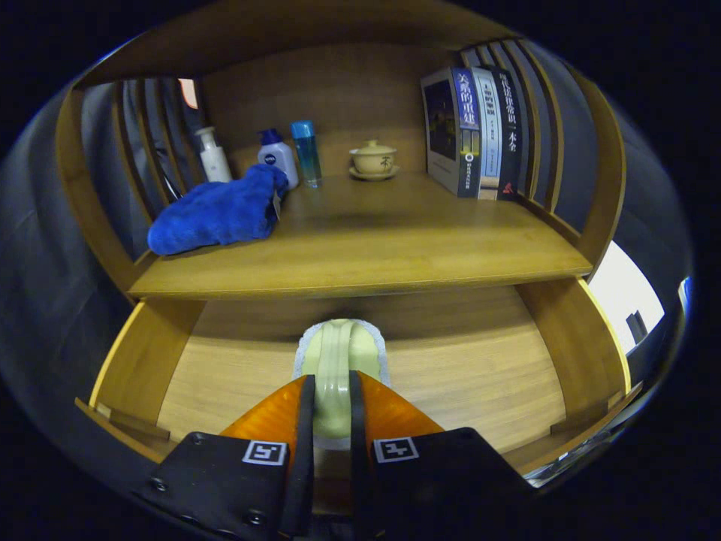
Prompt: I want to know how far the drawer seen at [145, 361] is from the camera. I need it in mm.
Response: ~189 millimetres

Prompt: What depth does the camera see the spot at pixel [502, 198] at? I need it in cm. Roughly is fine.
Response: ~33 centimetres

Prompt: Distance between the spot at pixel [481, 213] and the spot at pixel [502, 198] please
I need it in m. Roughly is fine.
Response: ~0.09 metres

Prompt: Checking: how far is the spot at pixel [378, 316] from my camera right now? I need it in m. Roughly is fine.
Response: ~0.32 metres

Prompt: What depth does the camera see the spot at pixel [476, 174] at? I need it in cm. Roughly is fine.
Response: ~31 centimetres

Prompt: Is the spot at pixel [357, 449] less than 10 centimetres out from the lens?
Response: yes

